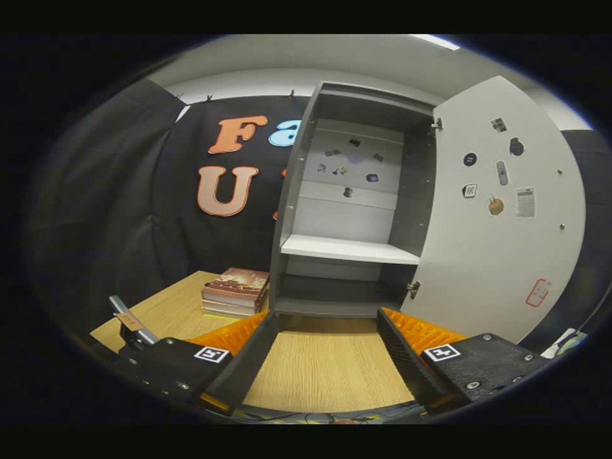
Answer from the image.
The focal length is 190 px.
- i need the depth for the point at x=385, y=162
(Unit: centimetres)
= 71.3
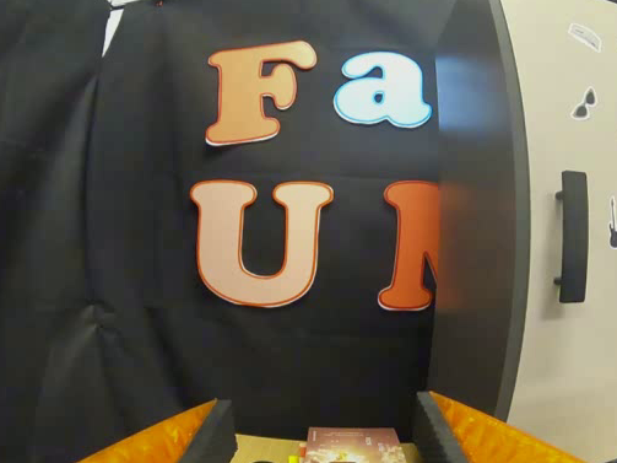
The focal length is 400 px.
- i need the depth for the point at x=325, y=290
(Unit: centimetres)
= 80.4
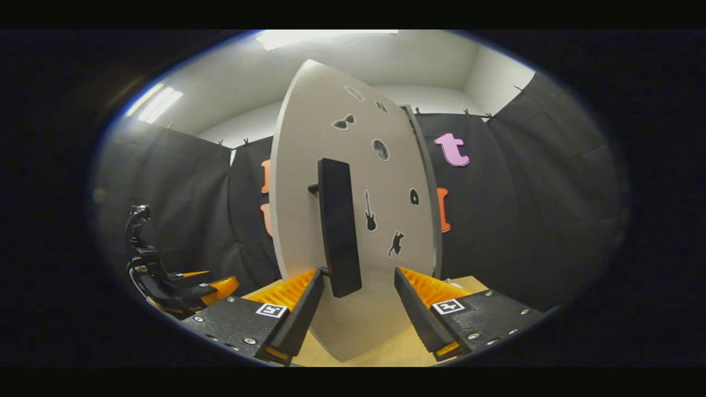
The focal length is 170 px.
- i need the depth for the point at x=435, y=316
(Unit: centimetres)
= 6.3
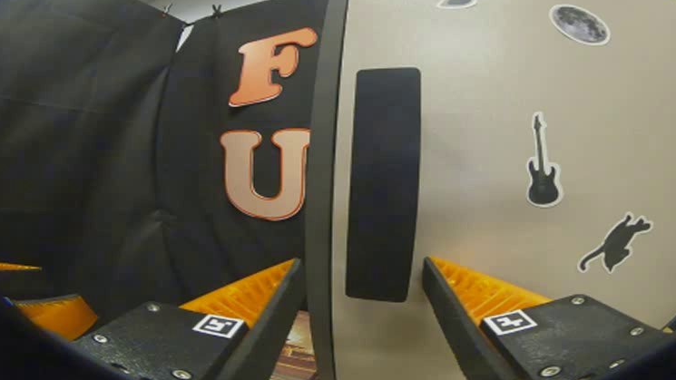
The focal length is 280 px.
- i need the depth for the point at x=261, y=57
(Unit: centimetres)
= 73.8
